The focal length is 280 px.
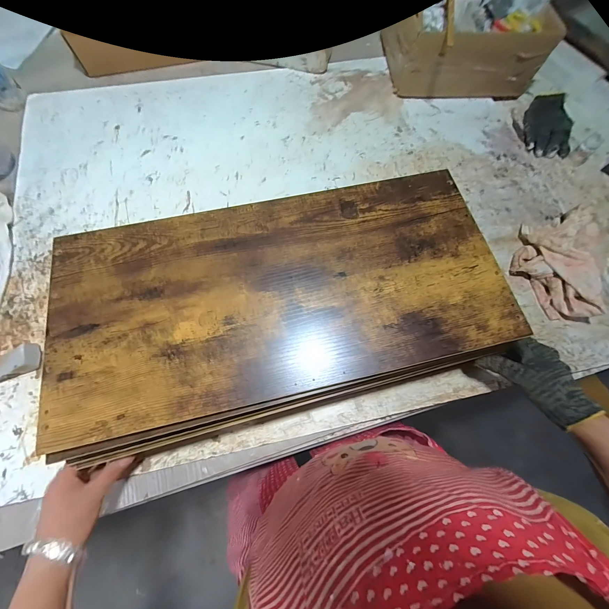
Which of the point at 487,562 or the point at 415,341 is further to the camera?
the point at 415,341

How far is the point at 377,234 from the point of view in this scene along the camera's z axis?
0.398 meters

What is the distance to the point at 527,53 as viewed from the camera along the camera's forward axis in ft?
1.996

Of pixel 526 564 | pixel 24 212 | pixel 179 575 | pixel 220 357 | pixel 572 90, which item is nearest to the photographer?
pixel 526 564

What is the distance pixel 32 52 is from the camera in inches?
28.31

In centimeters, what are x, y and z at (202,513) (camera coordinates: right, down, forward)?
(-43.1, 87.8, 117.1)

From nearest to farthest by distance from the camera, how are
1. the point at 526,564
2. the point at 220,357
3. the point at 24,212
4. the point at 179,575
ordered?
the point at 526,564, the point at 220,357, the point at 24,212, the point at 179,575

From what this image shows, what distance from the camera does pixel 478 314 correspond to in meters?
0.359

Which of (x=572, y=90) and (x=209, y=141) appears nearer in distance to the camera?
(x=209, y=141)

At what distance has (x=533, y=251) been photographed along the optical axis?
20.03 inches

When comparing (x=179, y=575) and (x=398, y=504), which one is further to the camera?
(x=179, y=575)

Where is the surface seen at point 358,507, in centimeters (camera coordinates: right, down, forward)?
(4.1, 15.4, 21.1)

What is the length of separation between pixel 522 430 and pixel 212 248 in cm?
129.5

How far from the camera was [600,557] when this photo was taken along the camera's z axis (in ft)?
0.535

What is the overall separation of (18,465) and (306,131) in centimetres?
78.6

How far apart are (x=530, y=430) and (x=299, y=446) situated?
106.8cm

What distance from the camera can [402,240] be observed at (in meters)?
0.395

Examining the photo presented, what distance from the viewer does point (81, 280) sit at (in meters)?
0.364

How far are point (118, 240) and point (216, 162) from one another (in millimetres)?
307

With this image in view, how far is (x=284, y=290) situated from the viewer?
364 millimetres

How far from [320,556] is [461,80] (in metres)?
0.926

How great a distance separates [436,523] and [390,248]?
0.305 m

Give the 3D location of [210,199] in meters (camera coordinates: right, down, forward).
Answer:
(-0.191, -0.212, 0.562)
